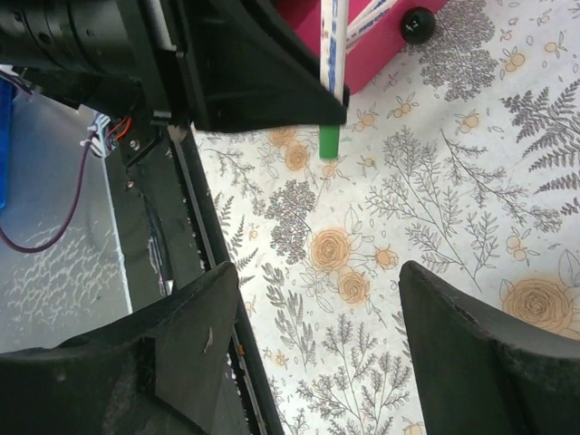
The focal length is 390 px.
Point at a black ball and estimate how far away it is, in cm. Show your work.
Pixel: (419, 20)
Endpoints: (401, 25), (435, 25)
Size in pixels = 435 - 401 = 34 px
Real size ≈ 2.9 cm
Depth = focal length · real size / size in pixels = 390 · 2.9 / 34 = 33.3 cm
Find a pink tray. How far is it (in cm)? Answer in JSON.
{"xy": [381, 43], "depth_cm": 34.9}
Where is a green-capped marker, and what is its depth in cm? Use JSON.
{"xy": [328, 130], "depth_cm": 24.0}
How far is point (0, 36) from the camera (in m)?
0.195
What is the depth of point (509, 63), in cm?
31.8
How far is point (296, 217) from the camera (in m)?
0.388
